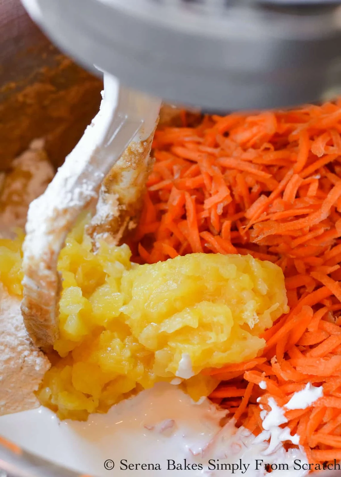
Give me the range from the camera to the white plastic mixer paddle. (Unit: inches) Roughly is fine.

11 inches, roughly.

